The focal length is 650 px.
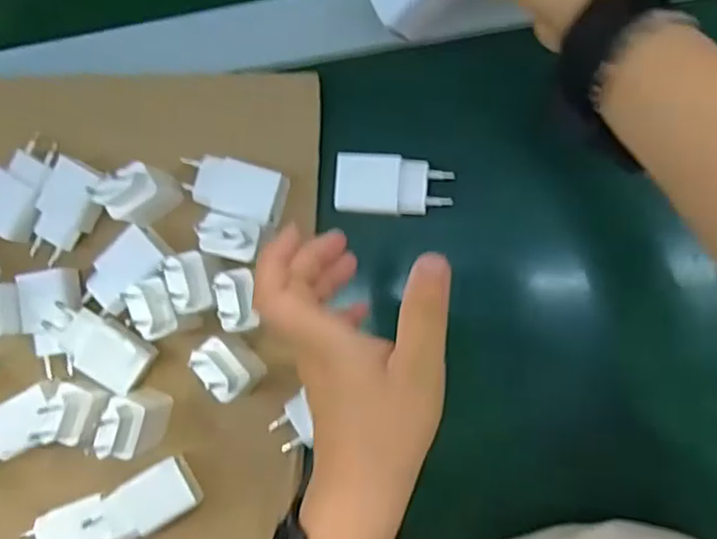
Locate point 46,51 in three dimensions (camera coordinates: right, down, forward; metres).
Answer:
(-0.238, -0.166, 0.499)

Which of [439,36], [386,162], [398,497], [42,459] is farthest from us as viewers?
[42,459]

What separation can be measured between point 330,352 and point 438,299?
0.174ft

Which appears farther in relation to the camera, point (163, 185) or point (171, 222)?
point (171, 222)

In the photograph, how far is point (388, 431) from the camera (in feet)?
0.923

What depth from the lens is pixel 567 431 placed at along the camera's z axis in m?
0.521

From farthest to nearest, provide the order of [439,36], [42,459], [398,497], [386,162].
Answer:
[42,459]
[386,162]
[439,36]
[398,497]

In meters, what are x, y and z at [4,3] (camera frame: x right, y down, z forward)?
(-0.307, -0.230, 0.568)

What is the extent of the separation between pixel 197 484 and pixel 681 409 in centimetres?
35.7

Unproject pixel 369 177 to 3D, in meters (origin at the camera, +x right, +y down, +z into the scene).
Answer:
(0.008, -0.063, 0.450)

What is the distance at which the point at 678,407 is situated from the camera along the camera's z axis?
47.9 centimetres

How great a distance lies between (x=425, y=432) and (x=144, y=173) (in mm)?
273

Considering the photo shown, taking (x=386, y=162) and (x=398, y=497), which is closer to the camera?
(x=398, y=497)

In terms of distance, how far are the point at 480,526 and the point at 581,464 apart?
0.097 metres

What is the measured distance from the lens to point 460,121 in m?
0.490

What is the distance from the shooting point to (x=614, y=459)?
1.658ft

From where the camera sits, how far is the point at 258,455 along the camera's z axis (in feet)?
1.540

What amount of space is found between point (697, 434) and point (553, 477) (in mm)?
113

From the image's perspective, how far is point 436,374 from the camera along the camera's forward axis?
28.5 cm

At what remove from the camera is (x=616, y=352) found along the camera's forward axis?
506 millimetres

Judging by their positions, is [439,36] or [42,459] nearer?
[439,36]

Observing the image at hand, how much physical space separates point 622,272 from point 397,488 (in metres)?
0.294

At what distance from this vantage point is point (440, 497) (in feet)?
1.783
